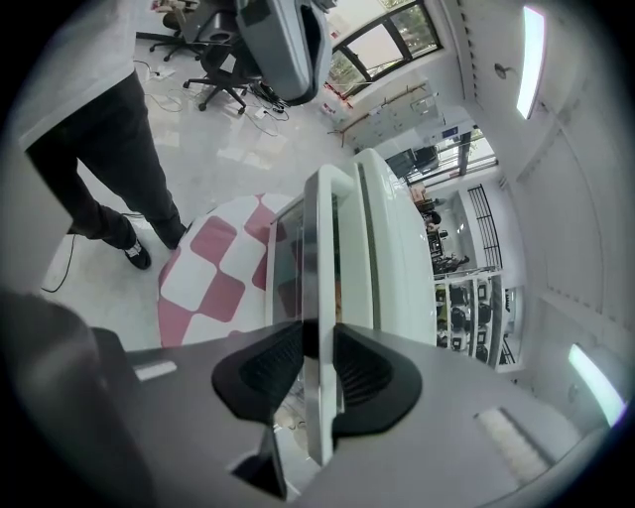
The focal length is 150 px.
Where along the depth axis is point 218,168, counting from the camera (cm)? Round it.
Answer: 89 cm
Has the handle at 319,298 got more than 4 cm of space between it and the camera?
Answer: yep
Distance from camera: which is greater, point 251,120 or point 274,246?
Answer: point 251,120
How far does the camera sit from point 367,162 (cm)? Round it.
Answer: 15 cm
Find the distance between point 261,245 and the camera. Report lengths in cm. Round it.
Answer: 31 cm
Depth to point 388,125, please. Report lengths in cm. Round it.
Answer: 215 cm
